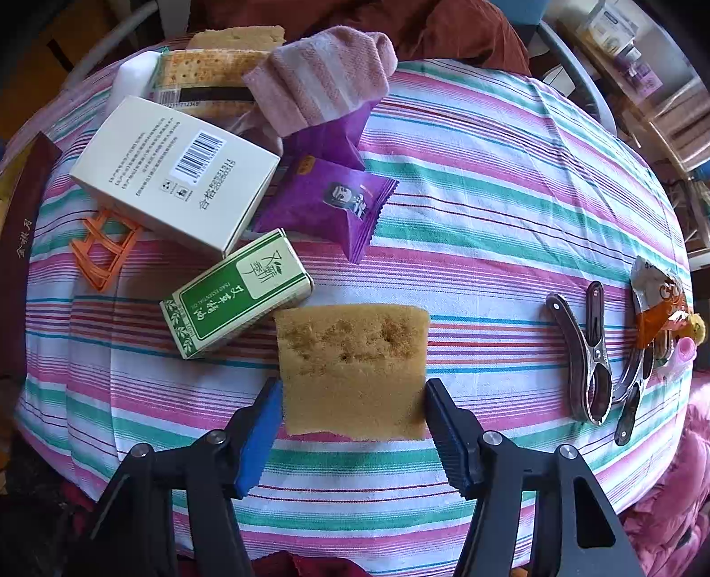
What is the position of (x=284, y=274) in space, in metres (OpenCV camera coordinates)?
(-0.029, -0.006, 0.114)

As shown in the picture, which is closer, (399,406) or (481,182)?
(399,406)

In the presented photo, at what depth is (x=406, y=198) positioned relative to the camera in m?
0.159

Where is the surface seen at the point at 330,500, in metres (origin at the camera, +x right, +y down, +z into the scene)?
(-0.013, 0.113, 0.117)

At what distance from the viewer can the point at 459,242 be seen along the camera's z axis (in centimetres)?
15.7

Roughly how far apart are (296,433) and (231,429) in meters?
0.039

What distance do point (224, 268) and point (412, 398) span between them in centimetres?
9.6

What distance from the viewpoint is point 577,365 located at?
0.449 ft

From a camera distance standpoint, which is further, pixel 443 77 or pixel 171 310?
pixel 443 77

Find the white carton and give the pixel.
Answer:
(174, 171)

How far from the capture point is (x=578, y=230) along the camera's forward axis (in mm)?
174

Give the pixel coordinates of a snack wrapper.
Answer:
[656,305]

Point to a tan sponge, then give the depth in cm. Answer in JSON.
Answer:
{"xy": [355, 368], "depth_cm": 10.4}

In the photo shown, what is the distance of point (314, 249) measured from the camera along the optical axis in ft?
0.479

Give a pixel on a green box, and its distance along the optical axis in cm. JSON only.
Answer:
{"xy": [238, 291], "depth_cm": 11.1}

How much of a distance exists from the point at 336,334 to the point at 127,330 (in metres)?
0.130

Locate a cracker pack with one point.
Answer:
[206, 81]

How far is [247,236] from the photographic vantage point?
0.136 meters

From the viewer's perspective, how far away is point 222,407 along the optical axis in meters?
0.120

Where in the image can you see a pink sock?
(323, 81)

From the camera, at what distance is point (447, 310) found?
0.148 meters

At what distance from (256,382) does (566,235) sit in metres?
0.239

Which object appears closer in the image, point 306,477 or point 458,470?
point 458,470
